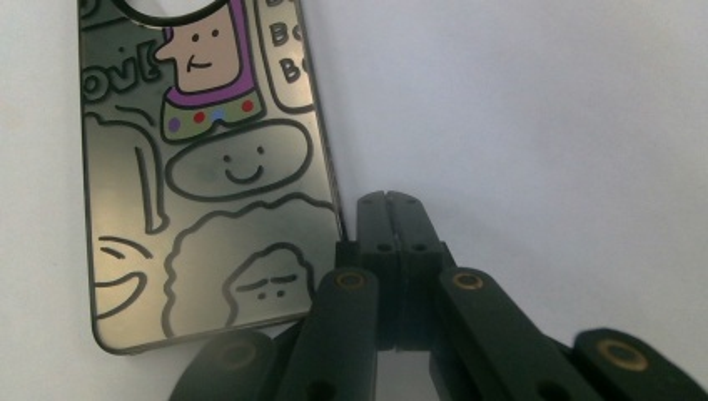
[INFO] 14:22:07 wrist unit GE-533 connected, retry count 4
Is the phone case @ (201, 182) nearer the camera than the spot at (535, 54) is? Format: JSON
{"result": true}

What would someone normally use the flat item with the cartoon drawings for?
Protecting a phone

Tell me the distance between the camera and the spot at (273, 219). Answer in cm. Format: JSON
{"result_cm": 9.3}

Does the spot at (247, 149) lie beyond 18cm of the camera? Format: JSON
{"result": false}

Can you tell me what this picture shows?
A dark robotic gripper is next to a shiny, metallic-looking phone case decorated with cartoon faces, on a plain pale surface.

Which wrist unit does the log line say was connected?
The log says wrist unit GE-533 was connected.

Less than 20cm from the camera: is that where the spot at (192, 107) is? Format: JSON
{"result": true}

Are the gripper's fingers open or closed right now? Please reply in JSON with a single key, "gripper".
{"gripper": "closed"}

